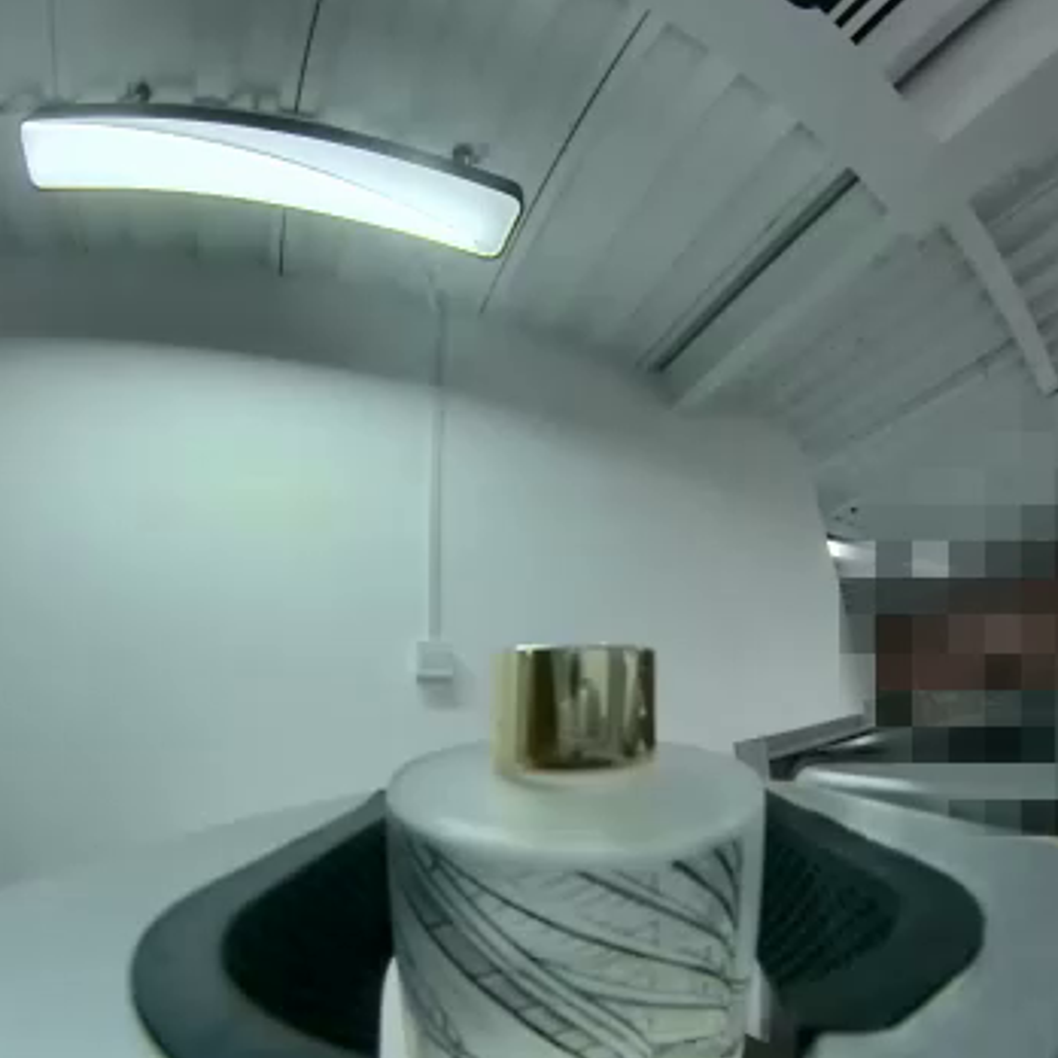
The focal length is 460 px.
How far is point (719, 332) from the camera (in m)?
1.590
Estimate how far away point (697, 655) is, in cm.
149.5
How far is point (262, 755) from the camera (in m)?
0.818
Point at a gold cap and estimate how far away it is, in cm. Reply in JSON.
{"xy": [579, 703], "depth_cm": 7.1}
